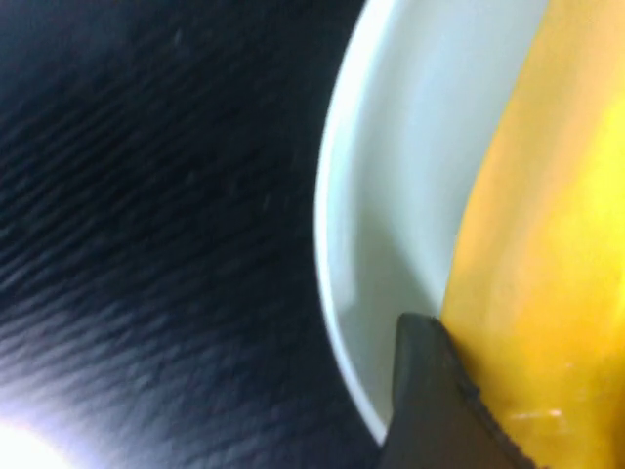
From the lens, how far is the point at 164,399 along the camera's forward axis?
0.506ft

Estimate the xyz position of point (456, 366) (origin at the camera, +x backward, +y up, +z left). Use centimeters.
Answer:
(-8.9, -1.9, -2.2)

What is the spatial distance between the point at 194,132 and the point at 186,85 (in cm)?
1.1

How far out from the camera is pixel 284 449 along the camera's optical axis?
15.5cm

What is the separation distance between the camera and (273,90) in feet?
0.434

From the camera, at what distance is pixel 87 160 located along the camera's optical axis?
142 millimetres

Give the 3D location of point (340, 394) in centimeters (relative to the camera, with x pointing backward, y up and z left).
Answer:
(-14.7, -3.8, -0.8)

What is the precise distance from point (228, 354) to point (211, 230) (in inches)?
1.27

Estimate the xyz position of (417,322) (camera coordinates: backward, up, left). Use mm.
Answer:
(-109, -15, -20)

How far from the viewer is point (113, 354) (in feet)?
0.502

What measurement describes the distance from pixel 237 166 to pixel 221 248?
0.067 feet

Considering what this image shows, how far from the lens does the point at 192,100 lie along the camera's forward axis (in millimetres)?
135

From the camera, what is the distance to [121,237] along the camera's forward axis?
145mm

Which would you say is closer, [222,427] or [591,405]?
[591,405]

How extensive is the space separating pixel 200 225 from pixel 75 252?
0.109 feet

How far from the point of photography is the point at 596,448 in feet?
0.362

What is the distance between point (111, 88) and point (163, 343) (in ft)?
0.208

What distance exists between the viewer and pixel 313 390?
0.486 ft

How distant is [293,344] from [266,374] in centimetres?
1.1
